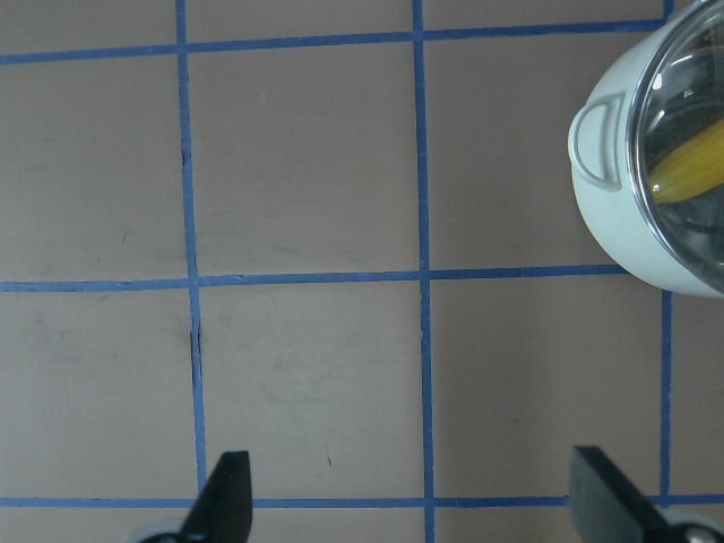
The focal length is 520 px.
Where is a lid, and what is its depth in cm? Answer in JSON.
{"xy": [677, 138], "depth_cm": 47.0}
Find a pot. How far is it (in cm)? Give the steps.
Pixel: (672, 189)
Edges: (645, 40), (645, 281)
Apparent size = 281 - 40 = 241 px
Physical size ≈ 19.9 cm
Distance from the camera = focal length × physical size / apparent size = 520 × 19.9 / 241 = 42.9 cm
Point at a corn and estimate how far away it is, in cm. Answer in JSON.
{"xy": [692, 169], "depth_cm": 43.1}
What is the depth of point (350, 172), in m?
0.526
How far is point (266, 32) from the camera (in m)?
0.523
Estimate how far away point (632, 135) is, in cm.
38.2
